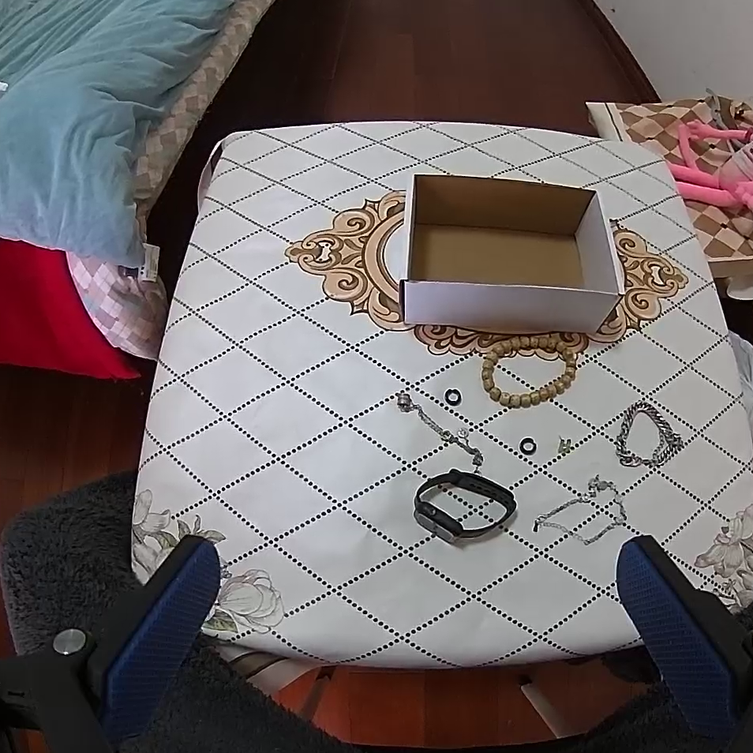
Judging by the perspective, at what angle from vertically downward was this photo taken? About 23 degrees.
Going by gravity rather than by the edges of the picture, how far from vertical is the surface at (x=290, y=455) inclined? About 90 degrees.
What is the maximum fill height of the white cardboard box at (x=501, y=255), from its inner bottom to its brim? About 0.066 m.
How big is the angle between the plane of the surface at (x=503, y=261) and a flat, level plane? About 1 degree.
